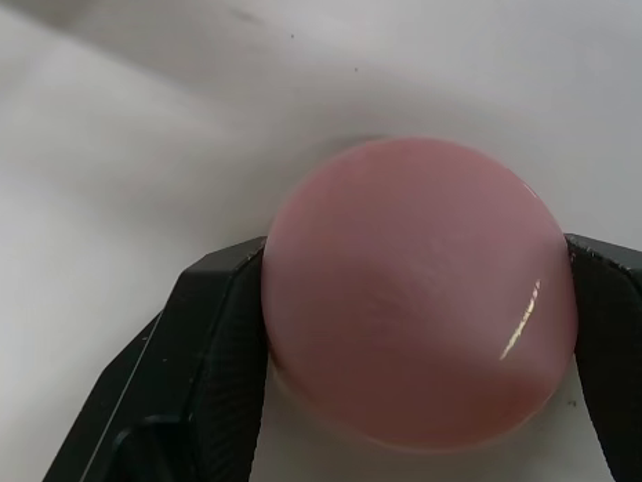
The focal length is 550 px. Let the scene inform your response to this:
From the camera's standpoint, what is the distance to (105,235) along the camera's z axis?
0.10 m

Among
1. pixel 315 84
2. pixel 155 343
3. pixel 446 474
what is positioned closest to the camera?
pixel 155 343

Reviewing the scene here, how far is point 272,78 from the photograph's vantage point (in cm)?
11.2

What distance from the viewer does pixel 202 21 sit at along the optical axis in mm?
117

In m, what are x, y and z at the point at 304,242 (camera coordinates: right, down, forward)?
(-0.002, 0.000, 0.084)

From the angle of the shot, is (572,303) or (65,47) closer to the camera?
(572,303)

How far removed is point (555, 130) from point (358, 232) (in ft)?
0.18

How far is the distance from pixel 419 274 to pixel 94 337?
0.05 meters

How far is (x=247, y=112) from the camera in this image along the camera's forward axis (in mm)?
109

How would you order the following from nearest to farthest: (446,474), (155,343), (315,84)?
1. (155,343)
2. (446,474)
3. (315,84)

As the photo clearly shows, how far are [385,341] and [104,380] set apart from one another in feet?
0.12

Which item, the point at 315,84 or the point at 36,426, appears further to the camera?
the point at 315,84

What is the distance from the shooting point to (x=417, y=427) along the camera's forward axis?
0.08 meters

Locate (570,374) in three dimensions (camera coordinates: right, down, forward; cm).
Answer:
(4.5, 2.4, 9.5)

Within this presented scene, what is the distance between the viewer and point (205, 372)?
6.3cm

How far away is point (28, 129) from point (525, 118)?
0.324 ft

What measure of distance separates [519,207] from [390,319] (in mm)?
29

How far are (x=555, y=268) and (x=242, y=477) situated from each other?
56mm

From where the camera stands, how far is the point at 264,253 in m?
0.09

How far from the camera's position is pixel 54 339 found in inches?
3.68

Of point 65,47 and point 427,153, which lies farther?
point 65,47

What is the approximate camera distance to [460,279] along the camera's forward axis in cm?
8.1

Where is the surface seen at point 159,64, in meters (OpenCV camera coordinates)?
(-0.033, -0.036, 0.112)
